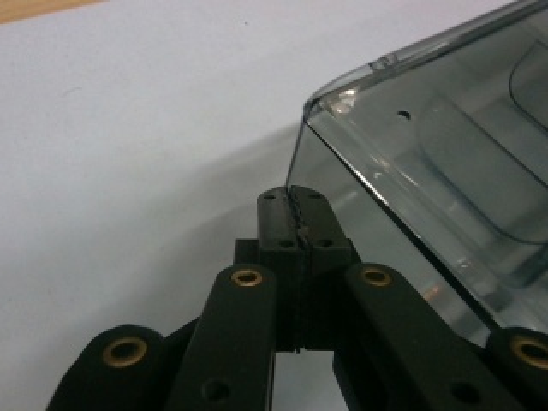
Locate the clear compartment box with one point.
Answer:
(482, 161)

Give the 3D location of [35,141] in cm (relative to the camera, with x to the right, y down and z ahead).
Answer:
(-10.0, -2.7, 14.9)

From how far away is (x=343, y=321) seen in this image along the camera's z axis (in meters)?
0.07

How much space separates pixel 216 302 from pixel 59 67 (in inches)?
6.36

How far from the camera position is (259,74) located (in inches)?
7.29

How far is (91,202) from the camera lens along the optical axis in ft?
0.46

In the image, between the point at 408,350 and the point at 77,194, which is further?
the point at 77,194

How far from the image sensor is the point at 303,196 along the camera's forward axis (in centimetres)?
10.2

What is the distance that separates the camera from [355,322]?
0.07 meters

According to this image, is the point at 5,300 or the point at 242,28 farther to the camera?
the point at 242,28

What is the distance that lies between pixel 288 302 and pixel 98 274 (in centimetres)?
8.3

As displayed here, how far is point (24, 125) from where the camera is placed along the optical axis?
152 mm

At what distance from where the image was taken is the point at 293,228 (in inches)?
3.40

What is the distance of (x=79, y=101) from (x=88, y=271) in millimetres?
81

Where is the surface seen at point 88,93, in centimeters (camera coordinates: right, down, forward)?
(-8.5, -5.1, 16.5)

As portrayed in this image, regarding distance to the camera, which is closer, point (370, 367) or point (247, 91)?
point (370, 367)

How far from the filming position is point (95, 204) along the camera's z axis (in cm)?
14.1

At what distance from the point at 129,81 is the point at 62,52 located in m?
0.04
